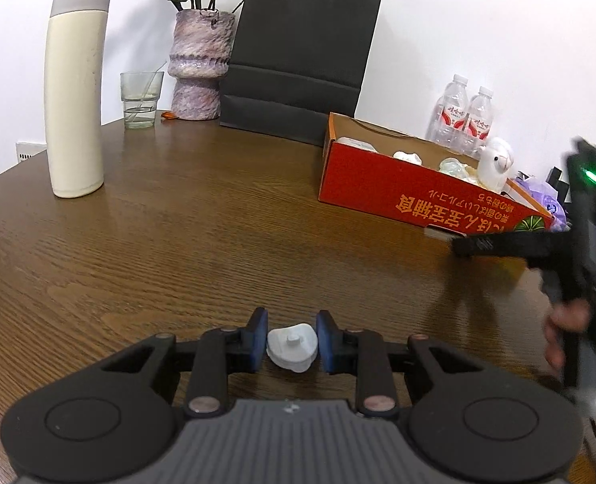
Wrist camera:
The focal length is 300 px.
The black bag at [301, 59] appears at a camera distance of 46 cm.
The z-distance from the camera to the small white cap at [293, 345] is 13 cm.
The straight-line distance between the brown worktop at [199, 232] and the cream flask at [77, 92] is 18 cm.
